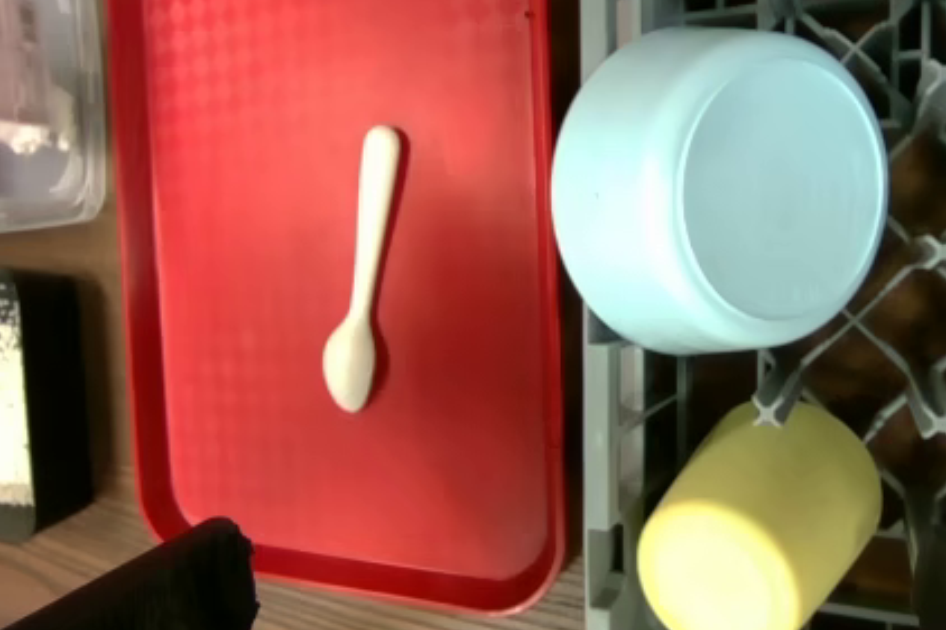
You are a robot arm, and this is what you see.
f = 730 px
Which ways, and how much each, should the gripper shift so its fingertips land on the red tray at (330,10) in cm?
=> Left 14.2 centimeters / up 4.5 centimeters / forward 36.0 centimeters.
left or right to line up w/ the smooth yellow cup at (758,530)?
=> Right.
Along the gripper's forward direction, how far do the fingertips have left to the smooth yellow cup at (758,530) in cm?
=> 10.3 centimeters.
